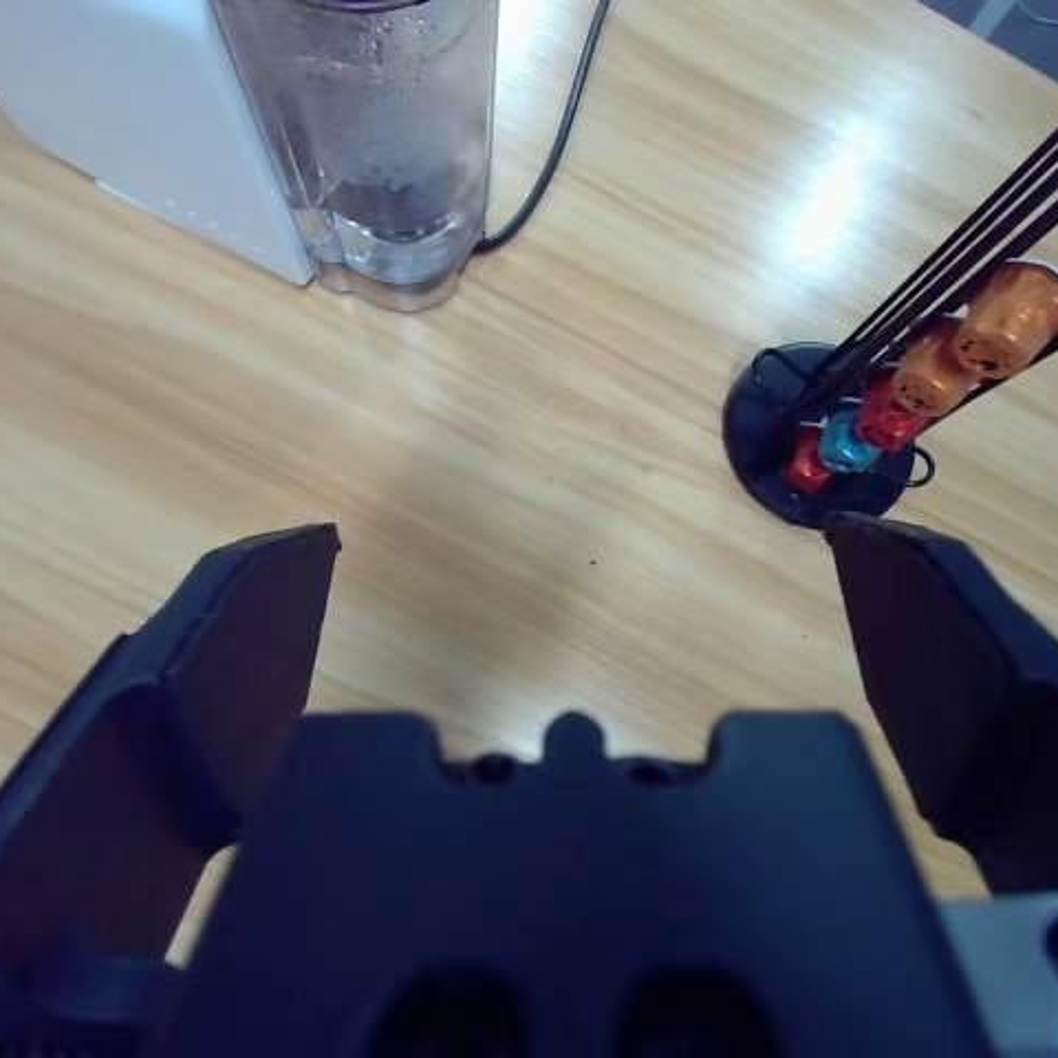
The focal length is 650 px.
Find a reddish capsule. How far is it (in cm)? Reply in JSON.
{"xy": [889, 424], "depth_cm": 27.1}
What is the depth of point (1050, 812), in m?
0.07
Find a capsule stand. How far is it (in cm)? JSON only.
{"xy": [765, 397], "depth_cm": 36.6}
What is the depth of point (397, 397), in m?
0.34
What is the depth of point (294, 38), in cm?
20.2
